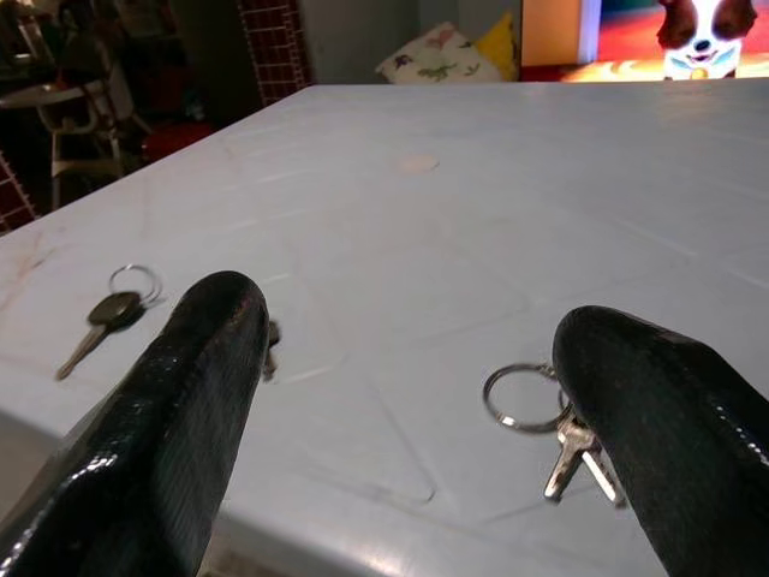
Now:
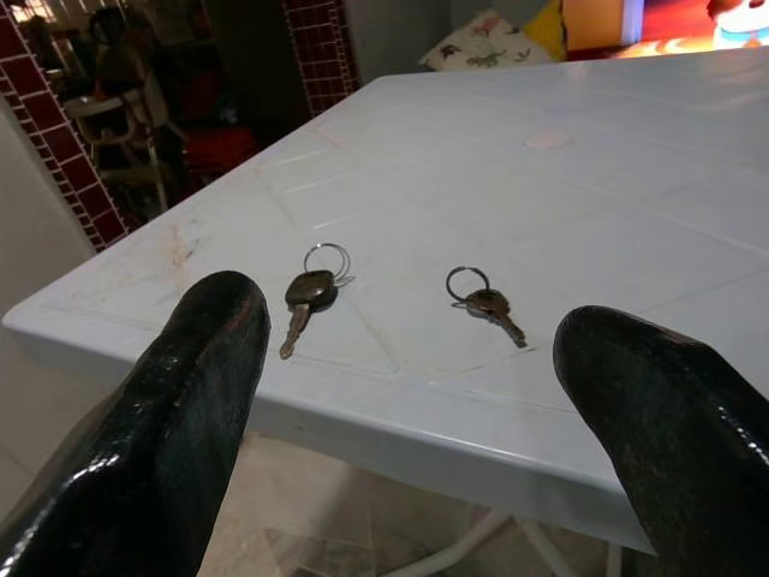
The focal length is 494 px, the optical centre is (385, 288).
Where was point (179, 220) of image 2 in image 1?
[49, 227]
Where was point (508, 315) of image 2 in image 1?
[273, 347]
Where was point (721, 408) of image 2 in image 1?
on the gripper
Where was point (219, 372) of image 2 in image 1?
on the gripper
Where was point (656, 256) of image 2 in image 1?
[435, 294]
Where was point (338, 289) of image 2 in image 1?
[145, 310]
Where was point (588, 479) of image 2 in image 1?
[246, 518]
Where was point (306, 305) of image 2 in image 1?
[103, 326]
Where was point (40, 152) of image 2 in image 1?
out of view
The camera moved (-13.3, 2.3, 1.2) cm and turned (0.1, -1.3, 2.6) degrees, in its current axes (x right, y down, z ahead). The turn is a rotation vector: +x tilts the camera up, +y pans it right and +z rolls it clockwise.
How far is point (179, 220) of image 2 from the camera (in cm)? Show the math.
Same point in image 1: (49, 227)
Lens distortion: small
Corrected for the turn = (49, 227) rotated by (-0.1, 1.3, -2.6) degrees = (63, 244)
Parallax in x = 63 - 179 = -116 px
Pixels from centre = 63 - 385 = -322 px
Depth = (focal length * move right - pixels from centre * move ahead) / parallax = (494 * (-13.3) - (-322) * 1.2) / (-116) = (-6570.2 - (-386.4)) / (-116) = -6183.8 / (-116) = 53.3 cm
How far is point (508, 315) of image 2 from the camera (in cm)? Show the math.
Same point in image 1: (273, 347)
Lens distortion: small
Corrected for the turn = (273, 347) rotated by (-0.1, 1.3, -2.6) degrees = (287, 352)
Parallax in x = 287 - 508 = -221 px
Pixels from centre = 287 - 385 = -98 px
Depth = (focal length * move right - pixels from centre * move ahead) / parallax = (494 * (-13.3) - (-98) * 1.2) / (-221) = (-6570.2 - (-117.6)) / (-221) = -6452.6 / (-221) = 29.2 cm
